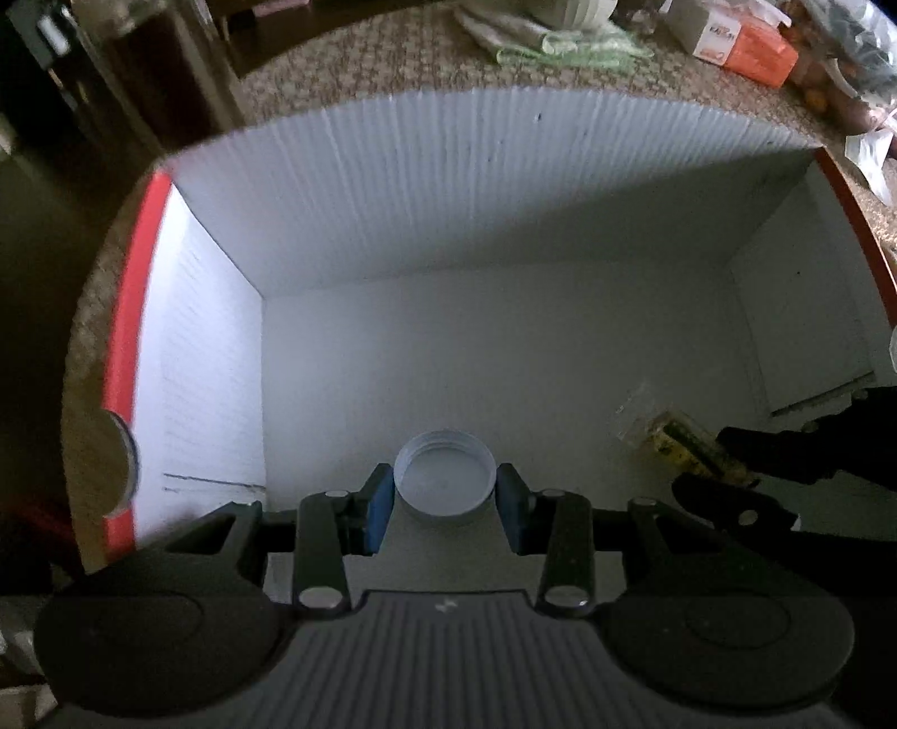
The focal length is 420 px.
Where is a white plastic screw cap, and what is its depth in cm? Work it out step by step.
Location: (445, 482)
Opposite edges: (437, 430), (455, 518)
Span in the image = √((455 - 437)² + (518 - 430)²) = 90 px
True span ≈ 3.5 cm
Distance = focal length · true span / span in the image = 420 · 3.5 / 90 = 16.3 cm
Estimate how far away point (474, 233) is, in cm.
17.6
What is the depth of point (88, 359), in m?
0.203
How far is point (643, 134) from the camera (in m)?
0.123
